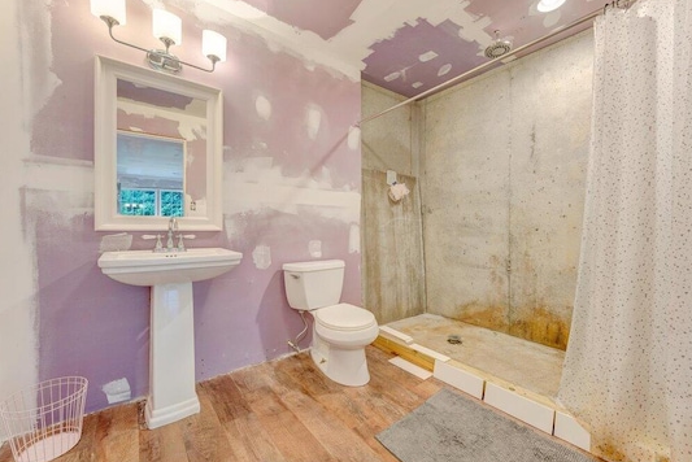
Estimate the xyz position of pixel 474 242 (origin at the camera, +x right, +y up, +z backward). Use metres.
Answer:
(1.24, -0.11, -2.72)

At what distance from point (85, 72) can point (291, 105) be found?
1.10 meters

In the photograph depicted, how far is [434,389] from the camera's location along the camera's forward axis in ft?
5.64

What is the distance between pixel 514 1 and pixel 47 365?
3.17 metres

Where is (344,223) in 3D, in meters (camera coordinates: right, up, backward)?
(0.01, 0.06, -2.42)

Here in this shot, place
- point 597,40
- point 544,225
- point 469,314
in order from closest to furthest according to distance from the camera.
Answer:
1. point 597,40
2. point 544,225
3. point 469,314

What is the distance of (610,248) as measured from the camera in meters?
1.22

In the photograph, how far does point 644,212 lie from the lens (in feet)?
3.67

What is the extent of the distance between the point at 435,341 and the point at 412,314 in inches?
26.0

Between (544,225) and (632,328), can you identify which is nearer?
(632,328)

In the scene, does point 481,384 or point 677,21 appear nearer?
point 677,21

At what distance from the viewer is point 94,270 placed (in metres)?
1.55

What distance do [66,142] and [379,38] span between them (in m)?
1.96

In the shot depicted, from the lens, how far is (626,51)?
46.8 inches

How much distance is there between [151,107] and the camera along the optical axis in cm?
170

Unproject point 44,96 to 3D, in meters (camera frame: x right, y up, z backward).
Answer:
(-1.39, 0.62, -1.45)

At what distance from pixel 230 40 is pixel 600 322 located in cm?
255

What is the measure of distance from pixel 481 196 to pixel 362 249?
1.21m

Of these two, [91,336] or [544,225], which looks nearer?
[91,336]

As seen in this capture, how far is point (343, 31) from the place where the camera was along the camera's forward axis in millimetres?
2054

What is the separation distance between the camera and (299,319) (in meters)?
2.21

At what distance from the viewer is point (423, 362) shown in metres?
1.94

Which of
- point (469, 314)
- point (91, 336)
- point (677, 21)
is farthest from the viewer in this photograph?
point (469, 314)
